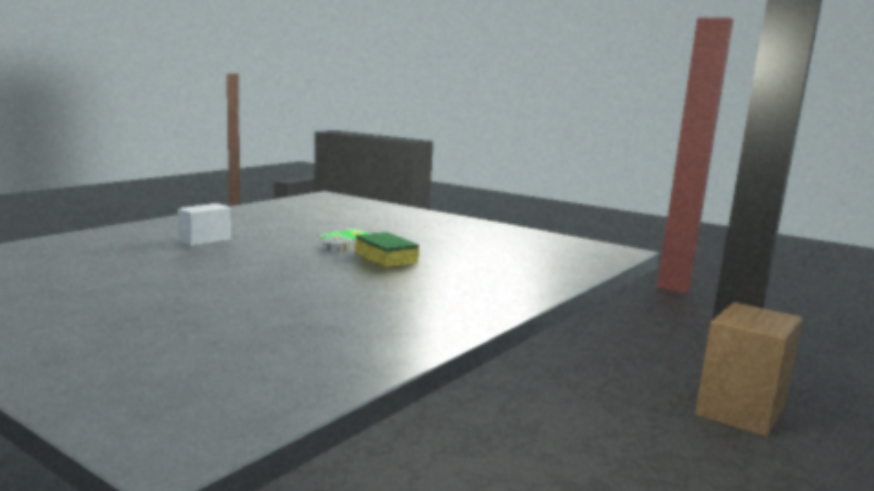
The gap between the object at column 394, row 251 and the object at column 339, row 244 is 0.02 meters.
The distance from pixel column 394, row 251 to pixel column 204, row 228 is 0.32 meters.
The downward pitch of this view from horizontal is 14 deg.
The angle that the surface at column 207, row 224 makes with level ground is 90 deg.
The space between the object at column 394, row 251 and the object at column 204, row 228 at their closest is 0.22 meters.
